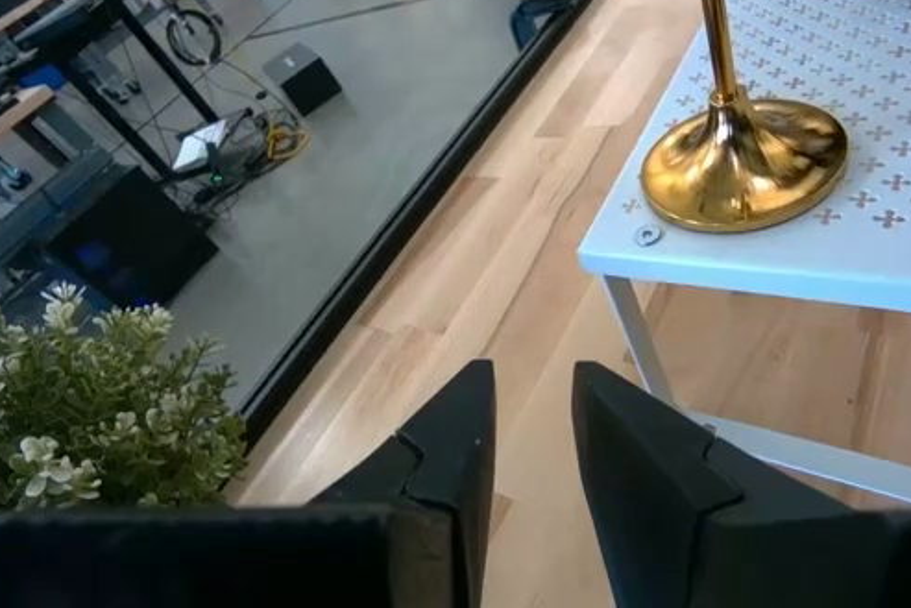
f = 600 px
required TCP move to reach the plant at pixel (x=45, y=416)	Left: 0.195 meters / down: 0.084 meters / forward: 0.120 meters.
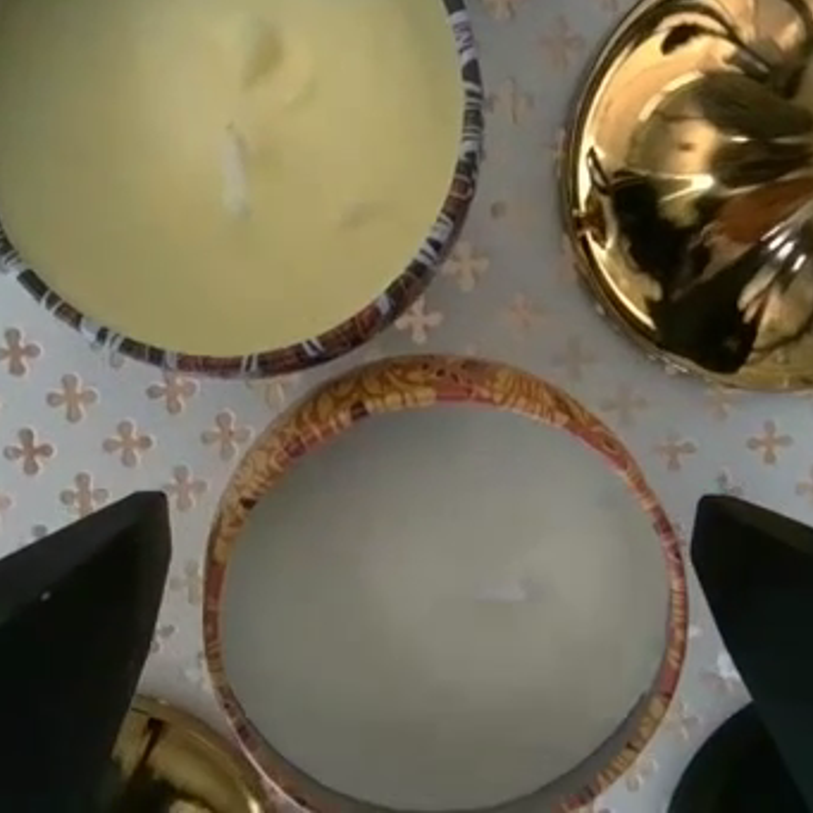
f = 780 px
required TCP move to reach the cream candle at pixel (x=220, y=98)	Left: 0.027 meters / up: 0.057 meters / back: 0.003 meters.
